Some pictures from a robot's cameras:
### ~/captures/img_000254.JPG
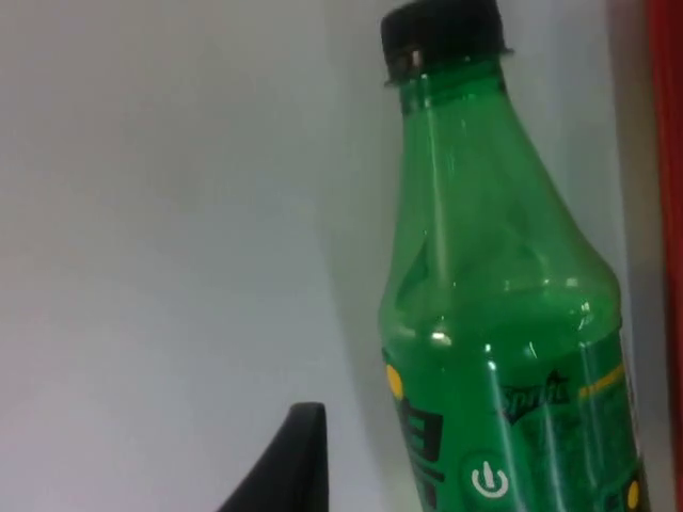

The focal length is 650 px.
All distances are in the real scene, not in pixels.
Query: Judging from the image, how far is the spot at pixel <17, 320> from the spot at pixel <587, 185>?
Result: 16.1 cm
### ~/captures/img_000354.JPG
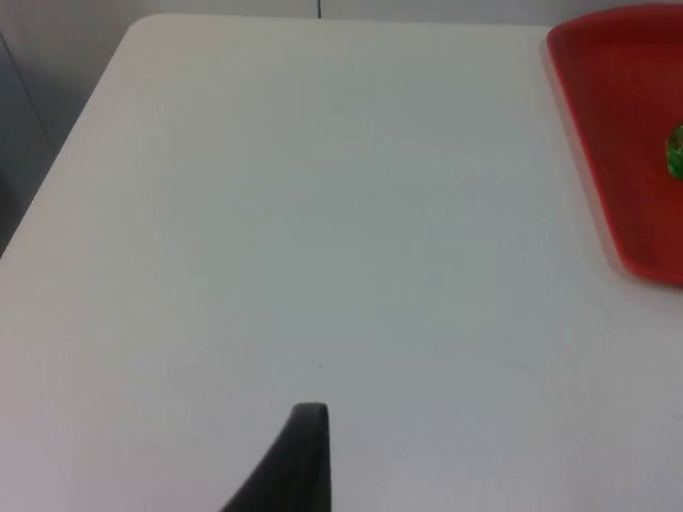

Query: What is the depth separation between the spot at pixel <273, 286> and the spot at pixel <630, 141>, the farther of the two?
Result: 10.7 cm
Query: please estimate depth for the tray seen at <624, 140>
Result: 60.0 cm
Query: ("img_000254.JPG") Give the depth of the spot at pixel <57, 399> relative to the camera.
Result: 17.9 cm
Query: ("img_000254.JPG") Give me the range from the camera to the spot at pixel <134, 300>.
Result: 17.8 cm
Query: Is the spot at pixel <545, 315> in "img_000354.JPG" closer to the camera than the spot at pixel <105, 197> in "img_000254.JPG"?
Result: No
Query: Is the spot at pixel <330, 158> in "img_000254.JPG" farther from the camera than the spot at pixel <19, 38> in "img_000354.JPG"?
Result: No
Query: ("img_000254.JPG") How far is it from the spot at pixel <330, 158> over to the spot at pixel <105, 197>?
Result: 6.1 cm
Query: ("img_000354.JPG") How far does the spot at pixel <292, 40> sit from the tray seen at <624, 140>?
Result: 35.8 cm
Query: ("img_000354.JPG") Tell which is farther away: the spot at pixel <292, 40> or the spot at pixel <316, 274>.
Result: The spot at pixel <292, 40>
